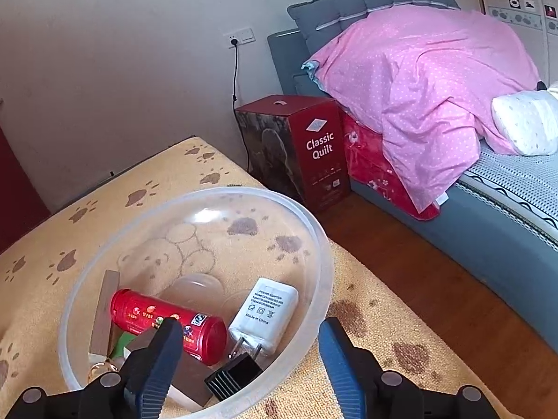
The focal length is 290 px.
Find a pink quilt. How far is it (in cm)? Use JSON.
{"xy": [414, 82], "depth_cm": 74.2}
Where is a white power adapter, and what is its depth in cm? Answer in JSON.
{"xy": [262, 314], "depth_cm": 17.4}
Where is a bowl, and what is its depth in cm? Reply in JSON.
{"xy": [316, 246], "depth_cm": 19.0}
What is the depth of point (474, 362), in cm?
64.3
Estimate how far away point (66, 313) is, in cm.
20.9
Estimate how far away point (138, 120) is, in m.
1.358
